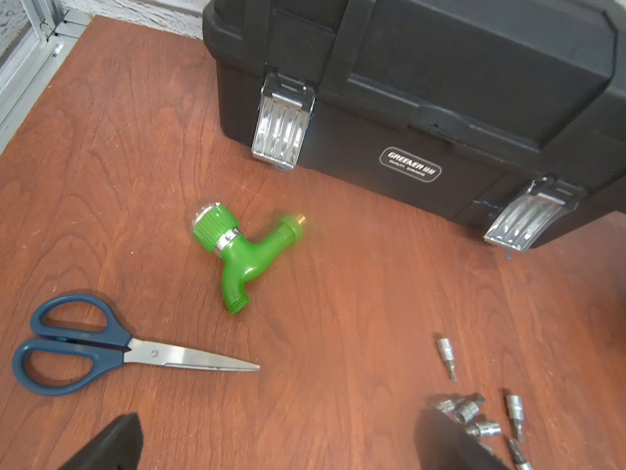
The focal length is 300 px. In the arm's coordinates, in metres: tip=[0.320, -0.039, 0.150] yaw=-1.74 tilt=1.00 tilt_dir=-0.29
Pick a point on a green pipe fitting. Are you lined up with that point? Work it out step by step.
Green pipe fitting: pixel (248, 258)
Going straight down, the gripper lands at: (246, 428)
Error right in the image ≈ -0.007 m
Error up in the image ≈ 0.118 m
Image right, in the arm's axes = (cos(yaw), sin(yaw)) = (cos(-1.74), sin(-1.74)) = (-0.168, -0.986)
Image up, in the arm's axes = (-sin(yaw), cos(yaw)) = (0.986, -0.168)
Move = error right × image right + error up × image up = -0.007 × (-0.168, -0.986) + 0.118 × (0.986, -0.168) = (0.118, -0.013) m
Goal = tip + move = (0.320, -0.039) + (0.118, -0.013) = (0.438, -0.052) m
Length of the move = √(0.118² + (-0.013)²) = 0.119 m
Lined up (within 0.02 m)? 0.119 ≥ 0.02, so no
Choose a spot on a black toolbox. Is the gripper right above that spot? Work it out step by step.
Black toolbox: pixel (491, 102)
Going straight down, the gripper lands at: (246, 428)
Error right in the image ≈ 0.166 m
Error up in the image ≈ 0.204 m
Image right, in the arm's axes = (cos(yaw), sin(yaw)) = (cos(-1.74), sin(-1.74)) = (-0.168, -0.986)
Image up, in the arm's axes = (-sin(yaw), cos(yaw)) = (0.986, -0.168)
Move = error right × image right + error up × image up = 0.166 × (-0.168, -0.986) + 0.204 × (0.986, -0.168) = (0.173, -0.198) m
Goal = tip + move = (0.320, -0.039) + (0.173, -0.198) = (0.493, -0.237) m
Length of the move = √(0.173² + (-0.198)²) = 0.263 m
Lined up (within 0.02 m)? 0.263 ≥ 0.02, so no
